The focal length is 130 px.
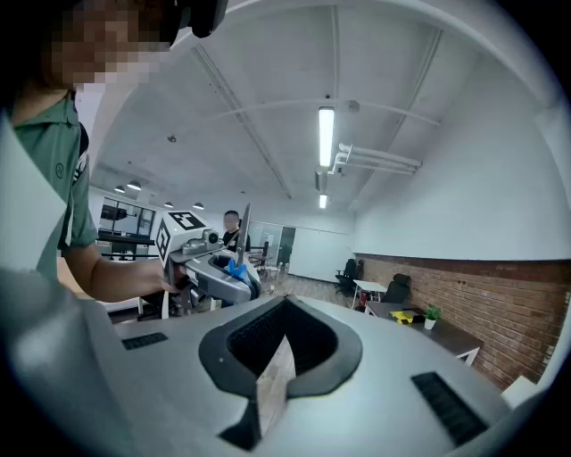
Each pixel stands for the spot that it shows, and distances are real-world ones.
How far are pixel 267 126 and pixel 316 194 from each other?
3.01 metres

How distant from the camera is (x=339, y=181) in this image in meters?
2.94

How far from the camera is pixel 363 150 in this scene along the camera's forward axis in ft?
5.06

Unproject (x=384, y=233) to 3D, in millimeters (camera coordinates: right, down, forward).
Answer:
(2047, 92, 2481)

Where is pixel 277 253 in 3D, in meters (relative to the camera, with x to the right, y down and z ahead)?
(-0.435, 0.982, 5.437)

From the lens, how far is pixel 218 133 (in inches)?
88.52

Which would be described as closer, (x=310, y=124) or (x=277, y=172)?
(x=310, y=124)

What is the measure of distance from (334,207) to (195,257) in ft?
17.83

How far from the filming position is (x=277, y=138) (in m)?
2.38

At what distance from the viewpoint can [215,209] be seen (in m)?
5.39

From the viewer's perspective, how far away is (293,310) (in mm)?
91

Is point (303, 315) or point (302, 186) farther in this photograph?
point (302, 186)

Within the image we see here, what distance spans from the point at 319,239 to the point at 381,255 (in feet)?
8.56

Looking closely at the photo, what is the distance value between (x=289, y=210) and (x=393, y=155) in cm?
430.0

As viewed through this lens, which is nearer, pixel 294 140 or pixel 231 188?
pixel 294 140

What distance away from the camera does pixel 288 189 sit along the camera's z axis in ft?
15.47

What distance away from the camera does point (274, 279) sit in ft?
14.13
